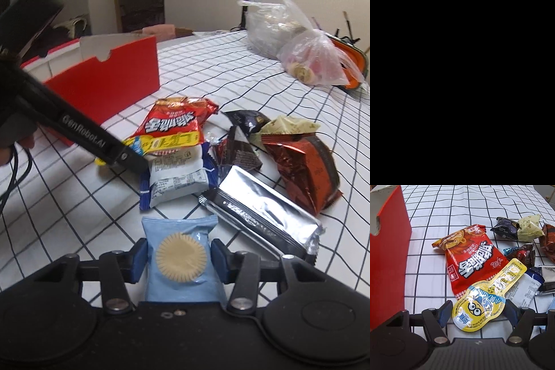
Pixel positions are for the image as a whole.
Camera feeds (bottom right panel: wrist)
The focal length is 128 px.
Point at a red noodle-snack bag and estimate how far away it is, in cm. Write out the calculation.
Pixel: (472, 257)
Edge pixels: (446, 270), (491, 243)
Apparent size = √((491 − 446)² + (270 − 243)²) = 52 px
Physical size ≈ 8.0 cm
Depth = focal length × physical size / apparent size = 128 × 8.0 / 52 = 19.7 cm
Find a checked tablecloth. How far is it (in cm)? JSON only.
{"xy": [462, 209], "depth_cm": 28.4}
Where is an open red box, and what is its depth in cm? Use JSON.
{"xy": [383, 260], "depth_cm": 11.1}
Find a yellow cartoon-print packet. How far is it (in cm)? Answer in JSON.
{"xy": [488, 294], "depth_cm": 15.3}
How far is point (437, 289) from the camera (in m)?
0.18
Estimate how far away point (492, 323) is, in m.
0.17
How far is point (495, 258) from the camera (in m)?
0.19
